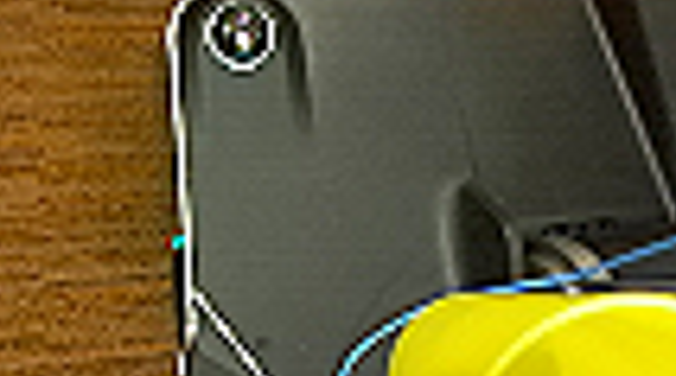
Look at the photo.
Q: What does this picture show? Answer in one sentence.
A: It is a blurry close-up of a dark grey piece of equipment beside a brown wood-grain surface, with a bright yellow object in the lower right corner.
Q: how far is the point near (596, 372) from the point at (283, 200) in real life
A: around 30.0 cm
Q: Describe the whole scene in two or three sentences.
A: A dark grey panel with a round, shiny fitting near its top left fills most of the view. A brown wood-grain surface runs down the left side, and a smooth yellow object with a curved edge sits at the lower right. A thin blue line, perhaps a wire, curves along the top of the yellow object.
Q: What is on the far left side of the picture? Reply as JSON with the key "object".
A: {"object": "brown wood-grain surface"}
